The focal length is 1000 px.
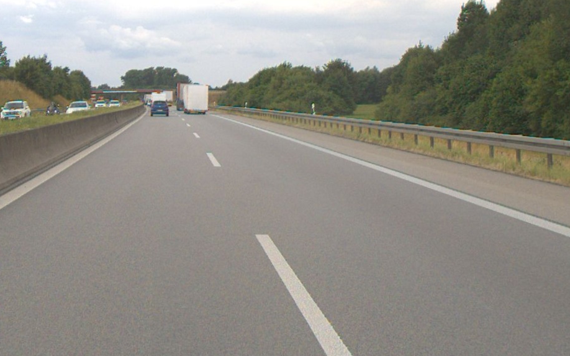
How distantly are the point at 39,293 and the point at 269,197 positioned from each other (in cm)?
817

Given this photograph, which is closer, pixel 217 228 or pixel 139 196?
pixel 217 228

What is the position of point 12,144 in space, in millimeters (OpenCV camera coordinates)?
(-5241, -603, 18959)

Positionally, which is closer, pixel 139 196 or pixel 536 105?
pixel 139 196

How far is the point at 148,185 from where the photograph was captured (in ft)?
58.1

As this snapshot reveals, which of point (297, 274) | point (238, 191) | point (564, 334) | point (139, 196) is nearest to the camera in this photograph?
point (564, 334)

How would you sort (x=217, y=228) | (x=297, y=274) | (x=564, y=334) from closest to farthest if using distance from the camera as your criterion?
(x=564, y=334) < (x=297, y=274) < (x=217, y=228)

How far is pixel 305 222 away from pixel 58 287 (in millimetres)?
4947

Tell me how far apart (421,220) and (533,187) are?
565cm

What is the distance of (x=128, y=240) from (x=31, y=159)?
34.9 ft

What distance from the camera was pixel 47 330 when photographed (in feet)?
21.7

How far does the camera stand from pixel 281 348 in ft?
20.7

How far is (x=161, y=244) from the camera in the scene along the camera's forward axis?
10.5 meters

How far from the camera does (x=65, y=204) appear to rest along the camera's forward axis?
47.3 ft

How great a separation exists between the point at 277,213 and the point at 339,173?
299 inches

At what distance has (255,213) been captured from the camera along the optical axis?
536 inches

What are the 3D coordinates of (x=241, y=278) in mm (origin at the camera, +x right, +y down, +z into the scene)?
(-376, 815, 8649)

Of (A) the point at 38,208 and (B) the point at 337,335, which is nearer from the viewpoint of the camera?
(B) the point at 337,335

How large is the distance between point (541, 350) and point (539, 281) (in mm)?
2491

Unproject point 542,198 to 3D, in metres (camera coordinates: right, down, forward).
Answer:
(3.98, 0.29, 16.06)

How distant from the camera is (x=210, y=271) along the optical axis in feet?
29.5

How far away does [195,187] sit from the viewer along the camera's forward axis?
681 inches

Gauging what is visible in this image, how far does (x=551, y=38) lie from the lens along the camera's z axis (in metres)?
76.2
